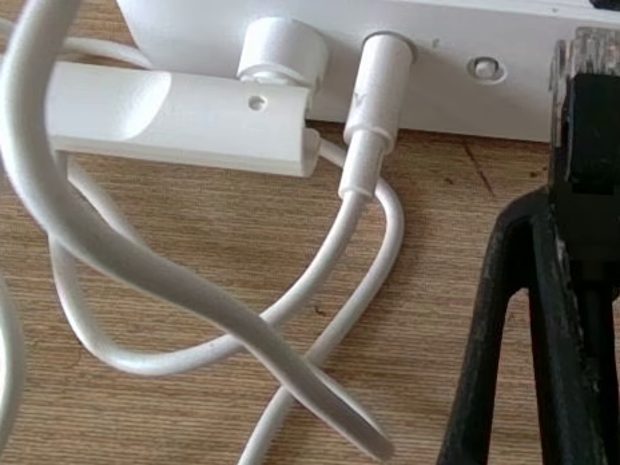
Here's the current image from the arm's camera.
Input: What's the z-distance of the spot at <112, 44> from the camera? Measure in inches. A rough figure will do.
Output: 7 inches
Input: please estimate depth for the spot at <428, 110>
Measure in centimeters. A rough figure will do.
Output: 16 centimeters
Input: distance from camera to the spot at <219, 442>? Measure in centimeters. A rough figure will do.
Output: 14 centimeters
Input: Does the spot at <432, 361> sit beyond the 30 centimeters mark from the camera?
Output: No
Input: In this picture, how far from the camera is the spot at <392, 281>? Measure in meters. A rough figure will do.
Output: 0.16 meters
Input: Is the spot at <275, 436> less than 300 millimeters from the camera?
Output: Yes
